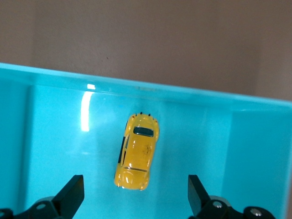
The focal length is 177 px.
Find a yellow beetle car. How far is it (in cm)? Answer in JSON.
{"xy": [137, 152], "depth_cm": 21.2}
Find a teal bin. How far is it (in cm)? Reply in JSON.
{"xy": [50, 137], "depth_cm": 24.2}
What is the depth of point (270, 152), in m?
0.21
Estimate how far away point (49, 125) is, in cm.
24.0
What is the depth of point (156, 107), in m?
0.25
